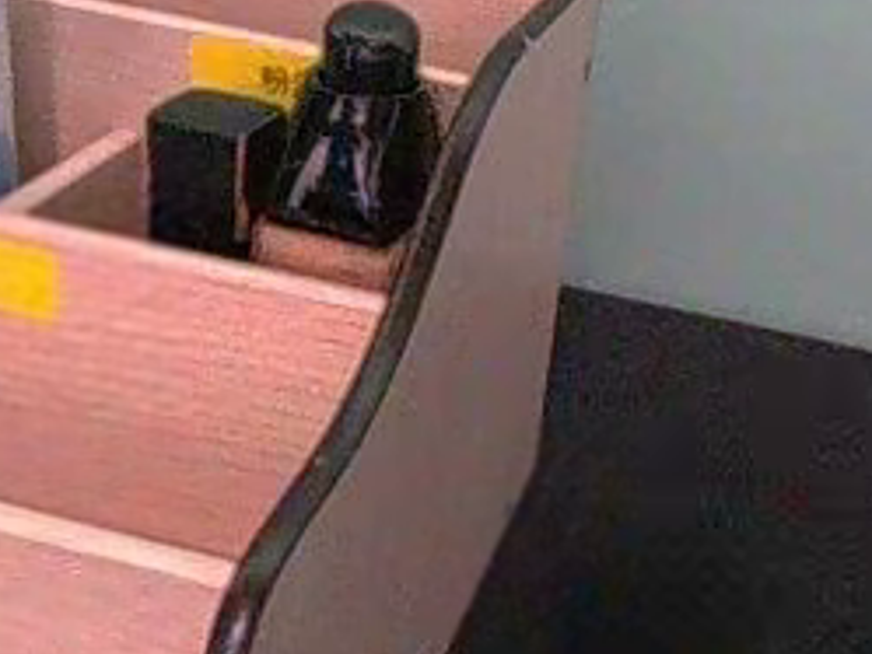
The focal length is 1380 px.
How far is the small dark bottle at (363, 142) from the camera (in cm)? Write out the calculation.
Actual size ≈ 4.1 cm
Endpoints: (338, 237), (399, 10)
Size in pixels = sqrt((399 - 338)^2 + (237 - 10)^2) = 235 px
Depth = focal length * actual size / size in pixels = 1380 * 4.1 / 235 = 24.1 cm
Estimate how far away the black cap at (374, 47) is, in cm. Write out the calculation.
Actual size ≈ 1.6 cm
Endpoints: (323, 47), (418, 47)
Size in pixels = 418 - 323 = 95 px
Depth = focal length * actual size / size in pixels = 1380 * 1.6 / 95 = 23.2 cm
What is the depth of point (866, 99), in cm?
43.9
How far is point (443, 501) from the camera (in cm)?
27.4
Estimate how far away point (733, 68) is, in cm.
44.2
